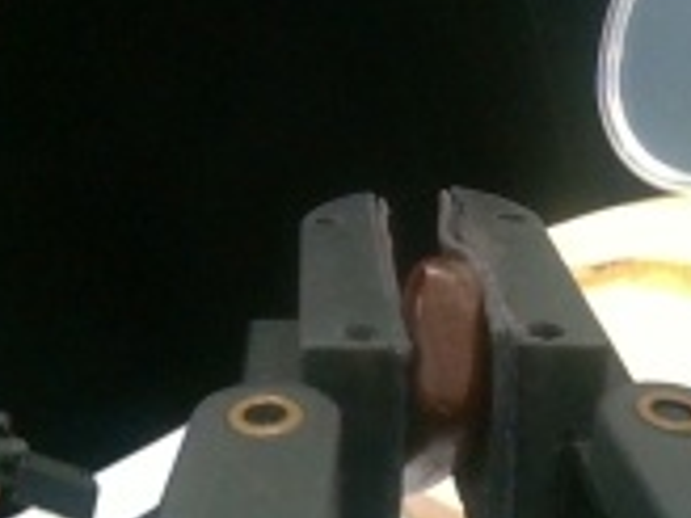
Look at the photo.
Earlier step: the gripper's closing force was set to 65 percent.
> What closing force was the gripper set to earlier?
The closing force was set to 65 percent.
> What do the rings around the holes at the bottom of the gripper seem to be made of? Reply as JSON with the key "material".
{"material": "brass-coloured metal"}
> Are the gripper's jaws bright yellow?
No, the jaws are dark grey.
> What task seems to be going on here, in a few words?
Gripping a small reddish-brown object
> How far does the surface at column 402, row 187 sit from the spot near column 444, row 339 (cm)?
144.3 cm
